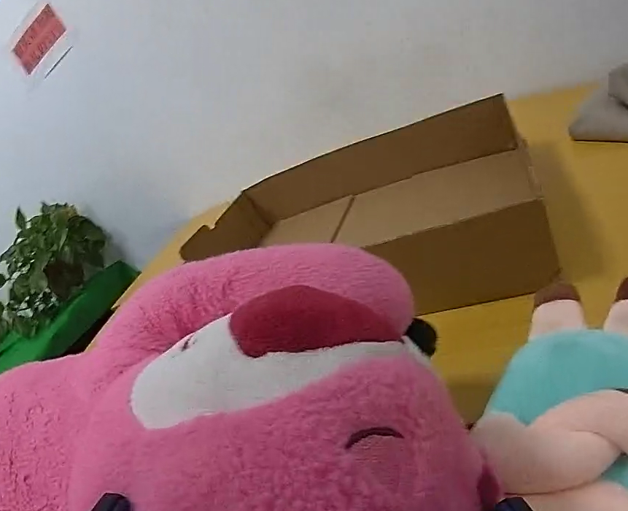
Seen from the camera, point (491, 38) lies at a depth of 0.817 m.
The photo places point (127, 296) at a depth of 0.993 m.
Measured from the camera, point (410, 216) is 0.558 m away.
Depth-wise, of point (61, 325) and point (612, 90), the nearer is point (612, 90).
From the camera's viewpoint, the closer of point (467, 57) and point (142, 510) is point (142, 510).
